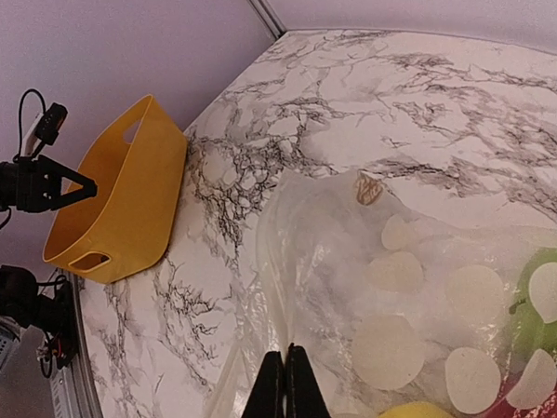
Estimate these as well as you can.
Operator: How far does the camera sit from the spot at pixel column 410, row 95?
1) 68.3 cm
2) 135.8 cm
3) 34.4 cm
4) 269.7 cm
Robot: 3
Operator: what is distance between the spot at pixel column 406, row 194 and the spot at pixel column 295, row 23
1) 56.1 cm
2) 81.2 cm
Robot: 1
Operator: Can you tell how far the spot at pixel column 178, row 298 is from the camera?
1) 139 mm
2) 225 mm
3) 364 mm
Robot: 3
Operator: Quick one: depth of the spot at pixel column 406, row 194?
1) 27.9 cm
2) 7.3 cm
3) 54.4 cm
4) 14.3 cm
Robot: 1
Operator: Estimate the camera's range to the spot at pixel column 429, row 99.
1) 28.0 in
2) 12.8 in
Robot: 2
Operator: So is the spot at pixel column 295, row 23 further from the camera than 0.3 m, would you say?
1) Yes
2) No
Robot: 1
